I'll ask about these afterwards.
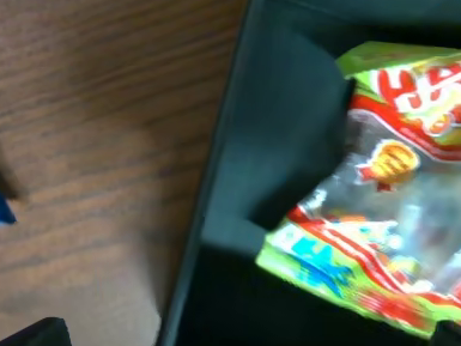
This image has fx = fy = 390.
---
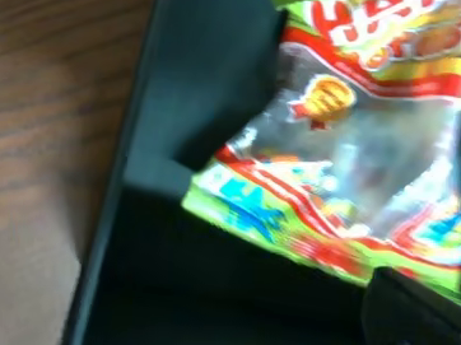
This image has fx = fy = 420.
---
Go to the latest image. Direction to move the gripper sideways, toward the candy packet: right.
